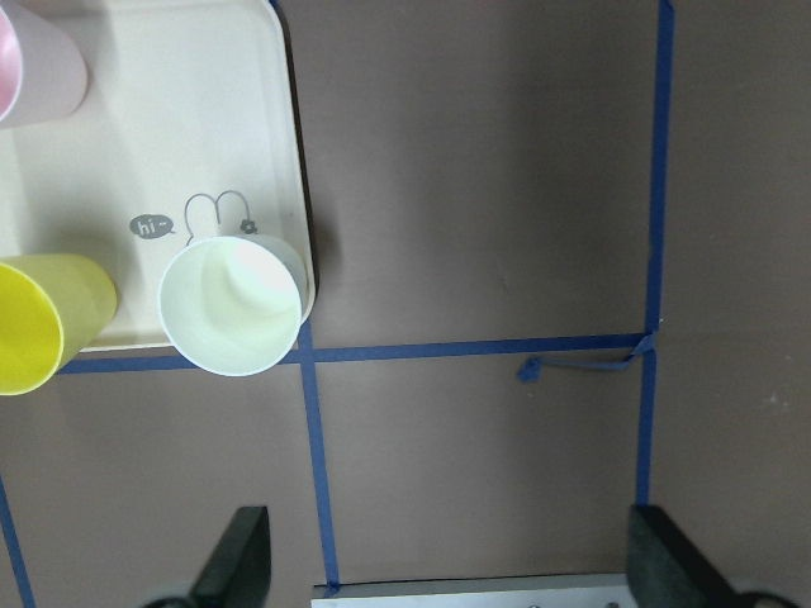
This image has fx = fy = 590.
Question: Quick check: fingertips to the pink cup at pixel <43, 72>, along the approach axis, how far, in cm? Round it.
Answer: Estimated 16 centimeters.

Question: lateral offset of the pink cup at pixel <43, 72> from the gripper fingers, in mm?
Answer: Should be 202 millimeters left.

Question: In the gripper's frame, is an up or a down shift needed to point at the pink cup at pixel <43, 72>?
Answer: Go up.

